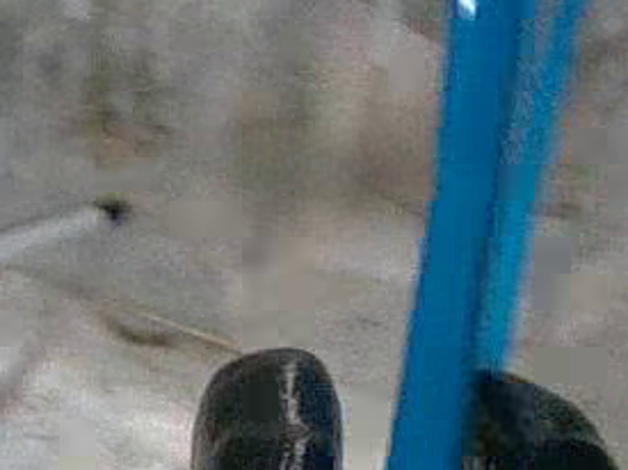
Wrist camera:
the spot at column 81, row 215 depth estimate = 965 mm
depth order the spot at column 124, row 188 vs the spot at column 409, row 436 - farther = The spot at column 124, row 188
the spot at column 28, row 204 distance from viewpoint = 1034 mm
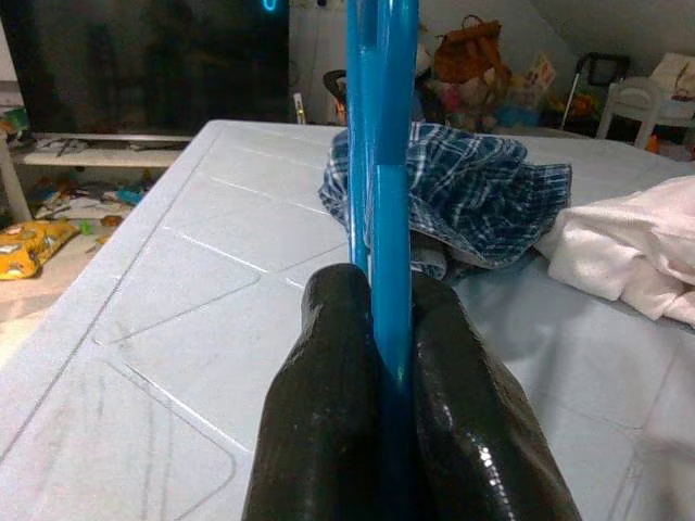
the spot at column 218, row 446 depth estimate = 185 mm
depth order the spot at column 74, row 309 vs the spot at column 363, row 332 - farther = The spot at column 74, row 309
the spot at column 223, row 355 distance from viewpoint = 236 mm
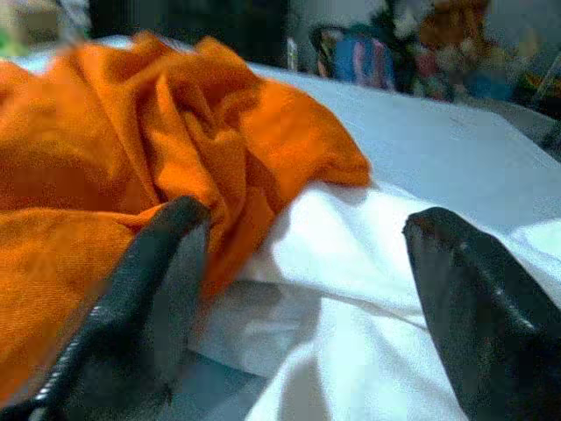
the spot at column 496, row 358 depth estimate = 63 mm
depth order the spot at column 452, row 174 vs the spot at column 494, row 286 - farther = The spot at column 452, row 174
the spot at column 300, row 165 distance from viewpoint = 178 mm
